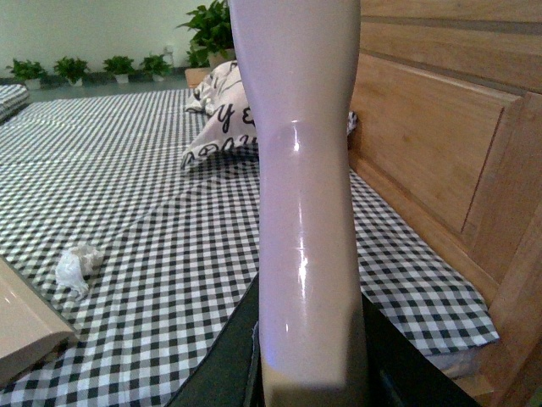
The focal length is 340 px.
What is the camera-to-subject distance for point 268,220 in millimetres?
80

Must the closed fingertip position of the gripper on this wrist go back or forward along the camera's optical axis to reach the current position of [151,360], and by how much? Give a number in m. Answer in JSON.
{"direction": "forward", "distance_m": 0.271}

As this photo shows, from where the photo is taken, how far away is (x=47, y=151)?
88.2cm

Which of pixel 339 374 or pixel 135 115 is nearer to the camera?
pixel 339 374

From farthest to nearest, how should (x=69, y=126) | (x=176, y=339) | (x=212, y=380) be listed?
(x=69, y=126) → (x=176, y=339) → (x=212, y=380)

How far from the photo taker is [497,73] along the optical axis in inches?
15.09

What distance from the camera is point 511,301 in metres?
0.387

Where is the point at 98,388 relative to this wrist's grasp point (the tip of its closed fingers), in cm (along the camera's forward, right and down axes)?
(24.8, -18.8, 16.6)

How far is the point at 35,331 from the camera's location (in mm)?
354

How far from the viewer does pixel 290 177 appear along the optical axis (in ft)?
0.262

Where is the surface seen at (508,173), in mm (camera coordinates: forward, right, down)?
(382, 271, -39)

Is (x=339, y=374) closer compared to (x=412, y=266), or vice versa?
(x=339, y=374)

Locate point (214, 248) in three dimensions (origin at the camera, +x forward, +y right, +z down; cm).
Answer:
(52.9, -8.8, 6.3)

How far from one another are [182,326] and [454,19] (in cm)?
51.8

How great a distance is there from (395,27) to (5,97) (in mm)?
1249

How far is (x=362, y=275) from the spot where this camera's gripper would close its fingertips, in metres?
0.390

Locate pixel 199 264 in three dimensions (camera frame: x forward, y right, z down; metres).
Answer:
(0.499, -0.106, 0.084)

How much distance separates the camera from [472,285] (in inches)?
17.49

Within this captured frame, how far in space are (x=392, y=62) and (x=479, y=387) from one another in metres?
0.508

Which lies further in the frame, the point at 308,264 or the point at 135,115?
the point at 135,115

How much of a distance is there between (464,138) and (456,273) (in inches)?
7.23

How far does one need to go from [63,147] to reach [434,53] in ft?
2.962

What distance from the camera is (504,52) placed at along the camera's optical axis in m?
0.371

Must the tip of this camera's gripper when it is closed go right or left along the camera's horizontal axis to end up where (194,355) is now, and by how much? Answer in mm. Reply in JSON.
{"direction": "left", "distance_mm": 93}

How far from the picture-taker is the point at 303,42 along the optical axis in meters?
0.089

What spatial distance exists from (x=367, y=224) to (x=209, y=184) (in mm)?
326

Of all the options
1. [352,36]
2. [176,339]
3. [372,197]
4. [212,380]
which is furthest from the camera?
[372,197]
